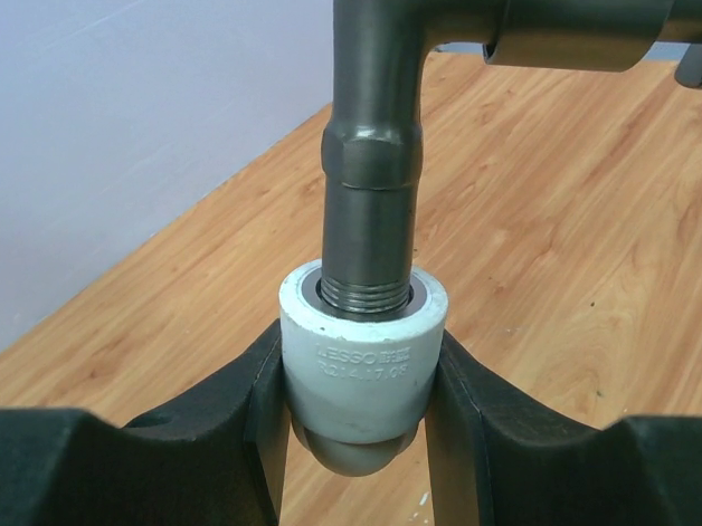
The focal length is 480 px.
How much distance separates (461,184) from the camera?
0.515m

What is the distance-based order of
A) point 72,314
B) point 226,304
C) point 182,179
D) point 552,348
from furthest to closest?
1. point 182,179
2. point 72,314
3. point 226,304
4. point 552,348

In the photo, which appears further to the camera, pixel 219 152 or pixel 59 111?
pixel 219 152

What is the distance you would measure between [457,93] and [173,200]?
1.357 ft

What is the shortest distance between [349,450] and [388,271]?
0.042 meters

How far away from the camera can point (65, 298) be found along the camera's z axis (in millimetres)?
592

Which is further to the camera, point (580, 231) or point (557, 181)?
point (557, 181)

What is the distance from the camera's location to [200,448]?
62 millimetres

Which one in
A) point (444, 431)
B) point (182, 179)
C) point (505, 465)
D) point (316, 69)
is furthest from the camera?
point (316, 69)

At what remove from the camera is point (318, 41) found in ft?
2.389

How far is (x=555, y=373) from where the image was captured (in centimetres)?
32.7

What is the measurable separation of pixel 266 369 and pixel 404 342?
3.1 centimetres

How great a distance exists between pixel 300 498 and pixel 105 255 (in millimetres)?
428

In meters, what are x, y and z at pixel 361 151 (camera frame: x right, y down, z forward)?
(0.002, -0.020, 0.086)

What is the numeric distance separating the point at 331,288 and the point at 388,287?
12 millimetres

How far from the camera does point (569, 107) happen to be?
55.8 cm

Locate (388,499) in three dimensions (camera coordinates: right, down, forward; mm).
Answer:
(24, 150, 303)

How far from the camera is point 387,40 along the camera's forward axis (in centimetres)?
7.9

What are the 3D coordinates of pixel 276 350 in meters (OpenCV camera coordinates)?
(-0.018, 0.021, 0.116)

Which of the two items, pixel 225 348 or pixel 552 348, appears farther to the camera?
pixel 225 348

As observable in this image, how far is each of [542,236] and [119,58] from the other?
498 mm

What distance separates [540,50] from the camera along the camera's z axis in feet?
0.261

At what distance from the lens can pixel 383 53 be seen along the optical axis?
80 millimetres
